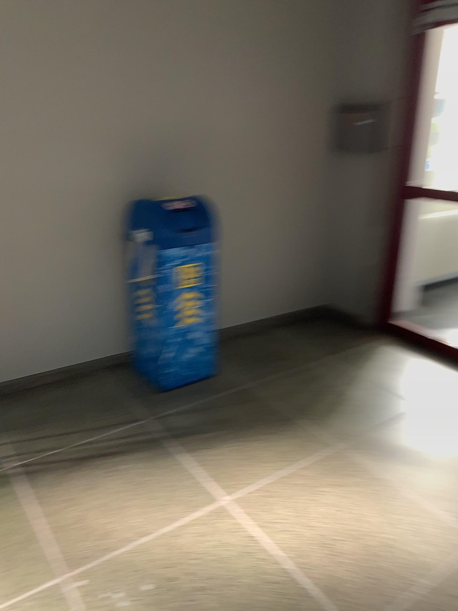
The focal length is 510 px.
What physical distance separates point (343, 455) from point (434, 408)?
0.72 meters

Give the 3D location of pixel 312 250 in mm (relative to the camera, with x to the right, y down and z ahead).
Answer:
(645, -415, 3975)

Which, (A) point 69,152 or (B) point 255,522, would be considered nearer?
(B) point 255,522

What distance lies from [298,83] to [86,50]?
1.47 meters

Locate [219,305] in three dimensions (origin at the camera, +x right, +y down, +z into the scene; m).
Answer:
(-0.08, 0.01, 3.63)

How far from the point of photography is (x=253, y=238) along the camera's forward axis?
3.61 meters

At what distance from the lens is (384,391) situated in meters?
2.97

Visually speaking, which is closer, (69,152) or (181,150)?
(69,152)

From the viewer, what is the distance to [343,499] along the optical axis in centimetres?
212

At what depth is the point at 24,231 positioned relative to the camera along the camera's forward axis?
2.72m

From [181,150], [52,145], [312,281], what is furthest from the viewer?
[312,281]

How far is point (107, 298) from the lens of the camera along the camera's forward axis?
311 cm

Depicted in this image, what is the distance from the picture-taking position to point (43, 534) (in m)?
1.91

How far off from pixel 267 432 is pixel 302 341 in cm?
120

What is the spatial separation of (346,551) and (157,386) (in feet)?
4.72

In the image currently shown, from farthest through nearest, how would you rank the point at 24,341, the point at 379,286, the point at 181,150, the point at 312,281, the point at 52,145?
1. the point at 312,281
2. the point at 379,286
3. the point at 181,150
4. the point at 24,341
5. the point at 52,145

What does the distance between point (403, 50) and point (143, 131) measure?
5.95ft

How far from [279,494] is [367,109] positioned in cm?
271

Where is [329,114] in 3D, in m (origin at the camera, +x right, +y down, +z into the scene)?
(0.72, -1.37, 3.69)

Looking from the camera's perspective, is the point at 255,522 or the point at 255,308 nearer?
the point at 255,522

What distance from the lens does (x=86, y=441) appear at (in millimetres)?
2459

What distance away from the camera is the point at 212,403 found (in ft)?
9.23

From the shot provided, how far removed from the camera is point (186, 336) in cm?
289
